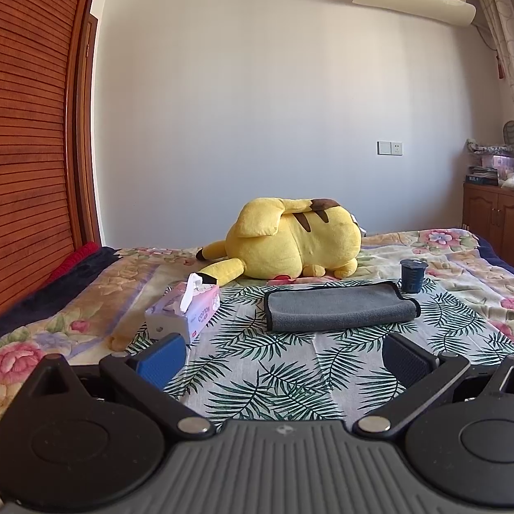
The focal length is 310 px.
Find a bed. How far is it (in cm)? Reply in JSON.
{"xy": [508, 292], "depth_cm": 67.9}
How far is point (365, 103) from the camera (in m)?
1.65
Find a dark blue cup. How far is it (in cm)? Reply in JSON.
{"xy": [412, 275], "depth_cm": 65.7}
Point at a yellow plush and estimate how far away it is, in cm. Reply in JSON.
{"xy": [292, 243], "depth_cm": 82.4}
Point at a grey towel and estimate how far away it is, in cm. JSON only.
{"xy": [343, 306], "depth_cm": 59.1}
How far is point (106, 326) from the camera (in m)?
0.54
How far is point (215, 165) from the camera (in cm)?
172.0
